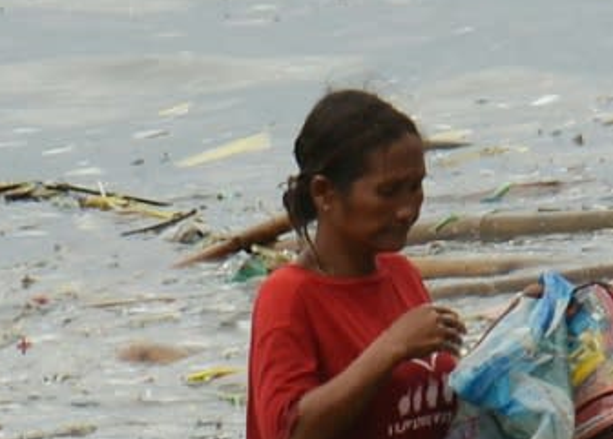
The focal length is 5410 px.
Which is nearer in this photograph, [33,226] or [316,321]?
[316,321]

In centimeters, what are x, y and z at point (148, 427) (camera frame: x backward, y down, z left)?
(-1633, 63, 48)

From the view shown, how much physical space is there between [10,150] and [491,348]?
48.3ft

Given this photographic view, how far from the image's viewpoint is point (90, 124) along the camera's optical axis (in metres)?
27.0

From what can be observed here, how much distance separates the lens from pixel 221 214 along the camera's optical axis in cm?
2297

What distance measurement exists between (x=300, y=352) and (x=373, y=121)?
51 centimetres

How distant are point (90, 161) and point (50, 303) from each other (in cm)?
565

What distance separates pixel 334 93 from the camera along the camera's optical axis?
11.5 meters

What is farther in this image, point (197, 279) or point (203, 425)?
point (197, 279)

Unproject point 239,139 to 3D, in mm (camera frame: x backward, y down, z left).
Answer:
(-25803, -382, 317)

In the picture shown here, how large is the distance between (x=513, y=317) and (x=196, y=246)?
31.1 feet

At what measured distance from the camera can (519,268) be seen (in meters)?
18.5

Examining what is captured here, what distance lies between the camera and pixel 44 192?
2346 centimetres

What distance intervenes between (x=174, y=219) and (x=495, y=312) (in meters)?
4.68

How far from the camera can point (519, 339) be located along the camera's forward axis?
11.6 meters

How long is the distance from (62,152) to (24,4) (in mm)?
5297

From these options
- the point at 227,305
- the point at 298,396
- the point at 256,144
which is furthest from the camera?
the point at 256,144

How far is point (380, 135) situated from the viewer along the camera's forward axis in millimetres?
11316

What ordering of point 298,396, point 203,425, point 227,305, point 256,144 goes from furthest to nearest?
point 256,144 → point 227,305 → point 203,425 → point 298,396

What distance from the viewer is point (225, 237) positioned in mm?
21013

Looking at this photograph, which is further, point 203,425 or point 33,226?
point 33,226

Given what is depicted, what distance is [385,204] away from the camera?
11.3 metres

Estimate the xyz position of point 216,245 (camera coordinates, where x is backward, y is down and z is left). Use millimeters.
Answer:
(-20388, 96, 340)
